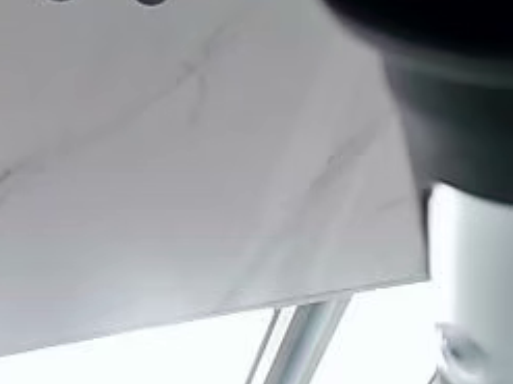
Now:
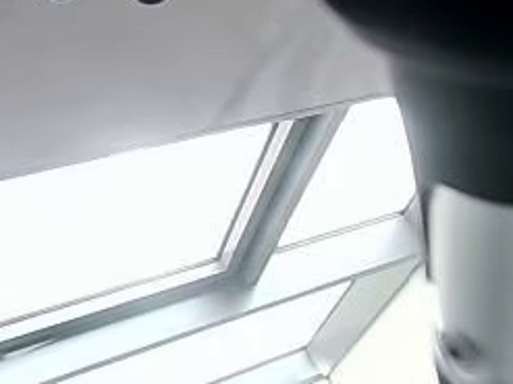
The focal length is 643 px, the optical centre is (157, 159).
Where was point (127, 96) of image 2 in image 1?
[139, 273]
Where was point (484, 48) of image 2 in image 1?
on the gripper
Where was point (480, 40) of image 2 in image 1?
on the gripper
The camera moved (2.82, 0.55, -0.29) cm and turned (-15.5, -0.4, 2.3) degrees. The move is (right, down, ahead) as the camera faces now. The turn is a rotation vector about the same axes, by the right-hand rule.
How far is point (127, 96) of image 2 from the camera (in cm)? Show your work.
Same point in image 1: (139, 273)
Lens distortion: small
Corrected for the turn = (139, 273) rotated by (15.5, 0.4, -2.3) degrees = (145, 98)
Disparity in x = 145 − 127 = 18 px
Pixels from centre = 145 − 157 = -12 px
Depth = (focal length × move right − pixels from centre × move ahead) / disparity = (643 × 2.82 − (-12) × (-0.29)) / 18 = (1813.26 − 3.48) / 18 = 1809.78 / 18 = 100.5 cm
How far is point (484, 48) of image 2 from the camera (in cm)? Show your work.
Same point in image 1: it moves with the camera, so can't triangulate
Depth ≈ 6.1 cm
